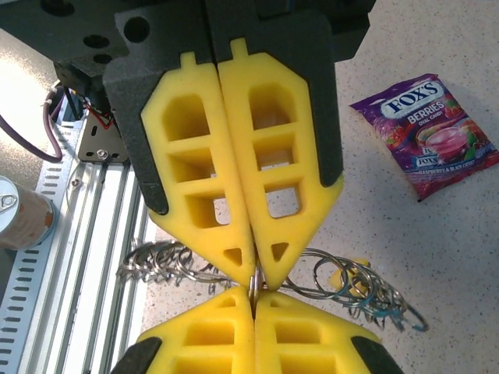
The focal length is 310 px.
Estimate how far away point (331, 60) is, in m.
0.068
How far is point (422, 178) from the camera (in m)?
0.387
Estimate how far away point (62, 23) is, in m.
0.075
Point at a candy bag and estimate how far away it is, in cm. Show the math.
Position in the image: (425, 132)
Edge pixels: (393, 86), (462, 179)
Span in pixels = sqrt((462 - 393)^2 + (179 - 86)^2) = 116 px
Actual span ≈ 16.1 cm
Distance = focal length * actual span / span in pixels = 310 * 16.1 / 116 = 43.0 cm
